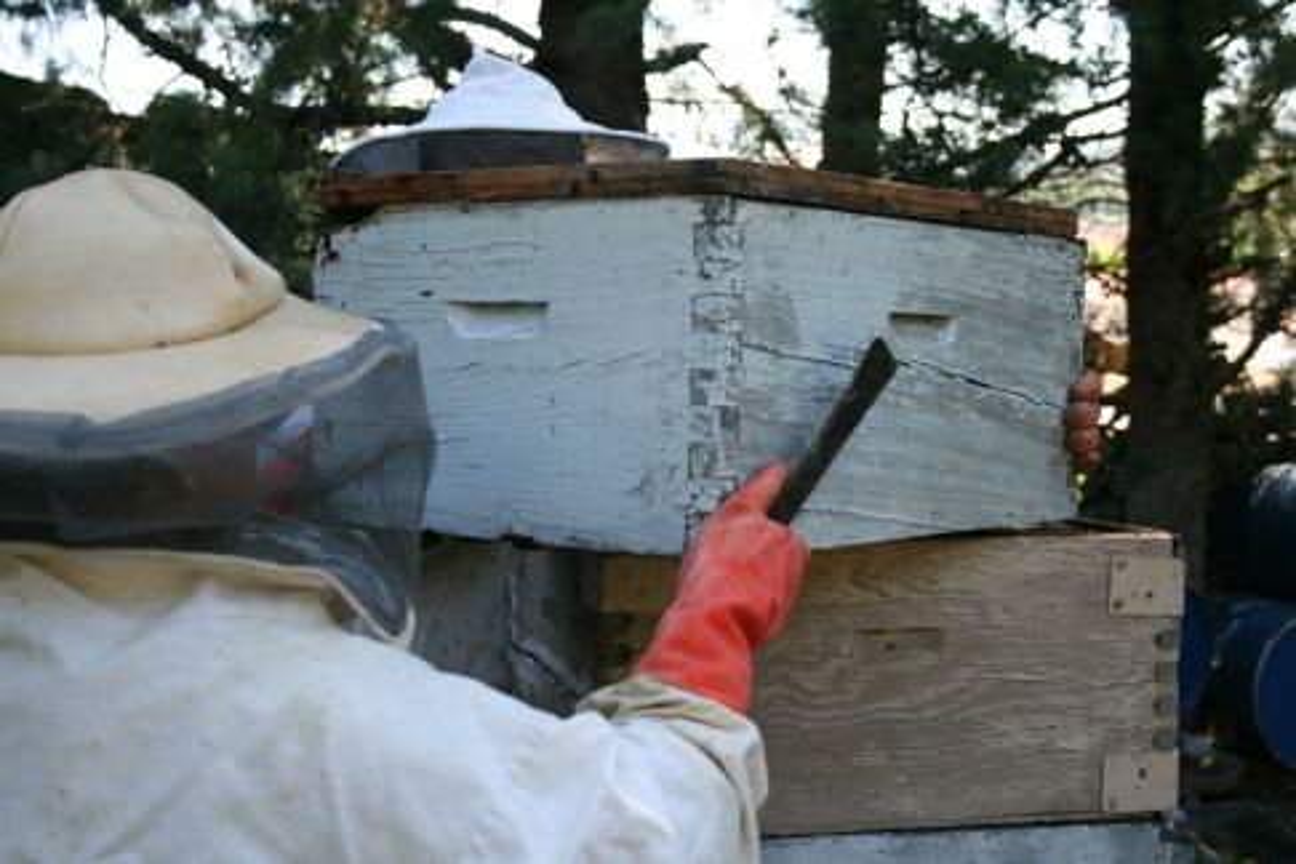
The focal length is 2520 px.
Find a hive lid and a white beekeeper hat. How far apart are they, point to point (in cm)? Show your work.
Hive lid: at (689, 182), depth: about 196.3 cm
White beekeeper hat: at (500, 129), depth: about 238.1 cm
Difference across the image: about 19.5 cm
Depth difference = 238.1 - 196.3 = 41.8 cm
Total distance = sqrt(difference across the image^2 + depth difference^2) = sqrt(19.5^2 + 41.8^2) = 46.1 cm
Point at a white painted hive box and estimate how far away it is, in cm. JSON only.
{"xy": [716, 342], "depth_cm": 196.8}
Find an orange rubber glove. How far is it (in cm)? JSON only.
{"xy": [729, 596], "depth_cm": 178.3}
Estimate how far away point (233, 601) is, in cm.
160.2
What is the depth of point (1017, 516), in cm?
220.3
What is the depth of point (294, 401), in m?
1.60
